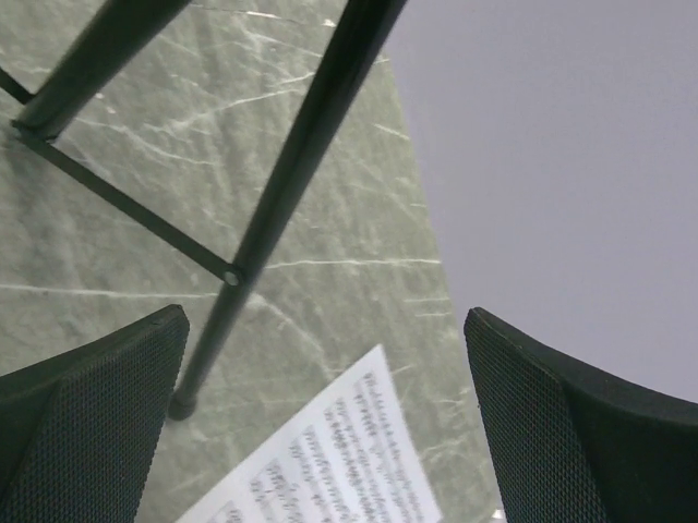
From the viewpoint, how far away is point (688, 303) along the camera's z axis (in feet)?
1.414

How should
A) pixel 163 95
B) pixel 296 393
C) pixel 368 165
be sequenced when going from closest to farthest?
pixel 163 95, pixel 296 393, pixel 368 165

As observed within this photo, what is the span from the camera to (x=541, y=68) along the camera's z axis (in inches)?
18.08

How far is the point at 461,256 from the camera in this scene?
0.559 m

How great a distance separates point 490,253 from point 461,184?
0.275 ft

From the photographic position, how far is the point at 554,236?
490 millimetres

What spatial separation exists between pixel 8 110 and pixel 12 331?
0.401 ft

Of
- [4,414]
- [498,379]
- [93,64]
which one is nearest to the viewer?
[4,414]

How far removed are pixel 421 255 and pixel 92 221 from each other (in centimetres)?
35.3

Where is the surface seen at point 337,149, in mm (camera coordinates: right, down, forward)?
(-11, -108, 459)

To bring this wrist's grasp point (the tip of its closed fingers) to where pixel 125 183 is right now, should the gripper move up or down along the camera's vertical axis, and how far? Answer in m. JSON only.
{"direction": "up", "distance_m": 0.068}

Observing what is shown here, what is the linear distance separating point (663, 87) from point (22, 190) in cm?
48.7

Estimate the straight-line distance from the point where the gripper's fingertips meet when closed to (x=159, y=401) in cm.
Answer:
5.2

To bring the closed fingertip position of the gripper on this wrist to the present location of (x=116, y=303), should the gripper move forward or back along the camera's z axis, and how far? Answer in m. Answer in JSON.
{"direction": "forward", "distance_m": 0.138}

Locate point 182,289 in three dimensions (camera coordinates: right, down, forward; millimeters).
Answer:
(-114, 19, 322)

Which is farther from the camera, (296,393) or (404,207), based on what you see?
(404,207)

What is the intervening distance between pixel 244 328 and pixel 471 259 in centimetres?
30.1

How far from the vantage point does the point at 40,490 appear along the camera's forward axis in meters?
0.078

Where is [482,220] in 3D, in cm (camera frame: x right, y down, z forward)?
(14.9, -4.6, 53.3)

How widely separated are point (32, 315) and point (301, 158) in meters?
0.203

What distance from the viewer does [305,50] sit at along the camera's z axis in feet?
1.451

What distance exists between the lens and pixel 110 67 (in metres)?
0.184

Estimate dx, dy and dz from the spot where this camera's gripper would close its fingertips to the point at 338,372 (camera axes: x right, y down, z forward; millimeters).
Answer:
(-1, 81, 274)

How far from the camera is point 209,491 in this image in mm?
317

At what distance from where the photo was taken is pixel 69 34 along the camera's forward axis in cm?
28.5

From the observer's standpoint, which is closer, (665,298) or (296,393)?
(296,393)
